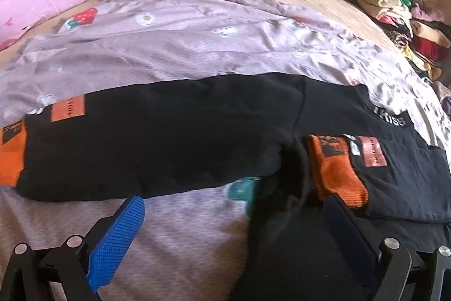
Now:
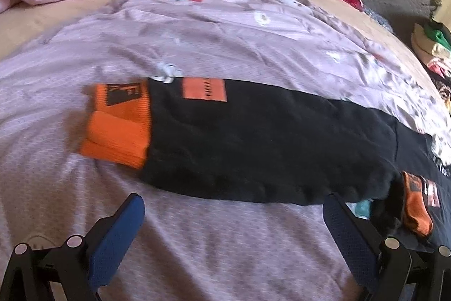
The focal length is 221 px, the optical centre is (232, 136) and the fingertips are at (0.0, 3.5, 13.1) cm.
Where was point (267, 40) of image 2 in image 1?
[141, 40]
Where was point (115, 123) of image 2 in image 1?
[1, 157]
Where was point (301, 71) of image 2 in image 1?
[172, 59]
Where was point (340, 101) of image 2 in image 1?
[216, 77]
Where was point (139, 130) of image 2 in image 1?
[17, 158]
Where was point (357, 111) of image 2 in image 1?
[236, 82]
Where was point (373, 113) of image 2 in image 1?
[263, 78]
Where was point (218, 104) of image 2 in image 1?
[77, 119]
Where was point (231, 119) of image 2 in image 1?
[88, 129]
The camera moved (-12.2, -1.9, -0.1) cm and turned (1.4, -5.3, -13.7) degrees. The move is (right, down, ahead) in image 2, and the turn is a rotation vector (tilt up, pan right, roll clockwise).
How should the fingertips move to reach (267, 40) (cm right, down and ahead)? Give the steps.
In image 1: (141, 40)
Lens distortion: too large to triangulate
Estimated depth ≈ 29.9 cm
Right of the camera ≈ 5.2 cm
Down from the camera ≈ -13.9 cm
From the fingertips = (right, down, depth) − fingertips = (5.2, -13.9, 29.9) − (0.0, 3.5, 13.1) = (5.2, -17.4, 16.8) cm
Between the fingers? no
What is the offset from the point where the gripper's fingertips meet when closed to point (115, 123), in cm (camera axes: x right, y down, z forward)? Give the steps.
In image 1: (1, 157)
Lens distortion: too large to triangulate
Estimated depth ≈ 14.1 cm
Right of the camera ≈ -8.2 cm
Down from the camera ≈ -0.9 cm
From the fingertips = (right, down, depth) − fingertips = (-8.2, -0.9, 14.1) − (0.0, 3.5, 13.1) = (-8.2, -4.4, 1.0) cm
Between the fingers? no
